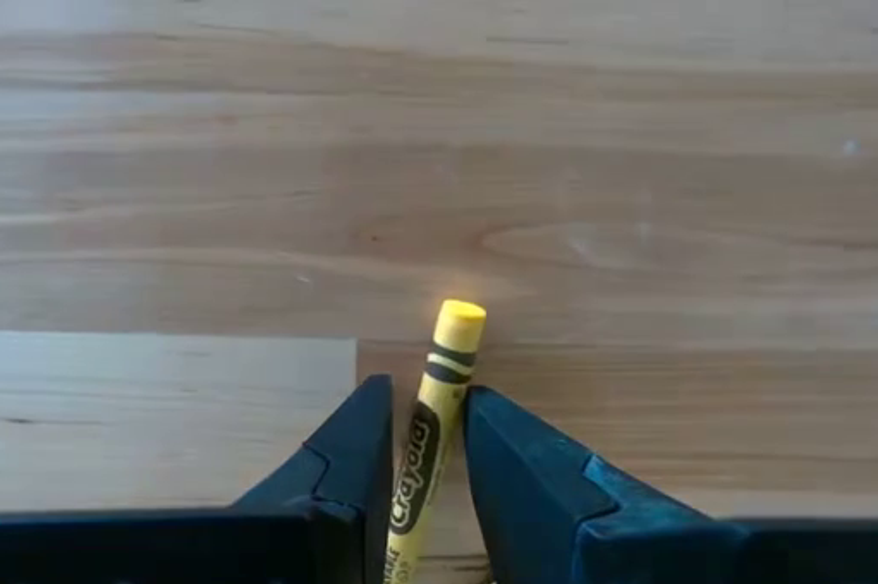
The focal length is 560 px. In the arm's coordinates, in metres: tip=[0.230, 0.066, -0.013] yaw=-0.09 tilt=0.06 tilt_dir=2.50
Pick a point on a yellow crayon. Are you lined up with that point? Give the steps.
Yellow crayon: at (432, 428)
Going straight down, the gripper lands at: (440, 405)
Offset right in the image ≈ -0.002 m
Offset up in the image ≈ -0.003 m
Image right, in the arm's axes = (cos(yaw), sin(yaw)) = (cos(-0.09), sin(-0.09)) = (0.996, -0.090)
Image up, in the arm's axes = (-sin(yaw), cos(yaw)) = (0.090, 0.996)
Move = offset right × image right + offset up × image up = -0.002 × (0.996, -0.090) + (-0.003) × (0.090, 0.996) = (-0.002, -0.003) m
Goal = tip + move = (0.230, 0.066) + (-0.002, -0.003) = (0.228, 0.063) m
Length of the move = √((-0.002)² + (-0.003)²) = 0.004 m
Lined up (within 0.02 m)? 0.004 < 0.02, so yes
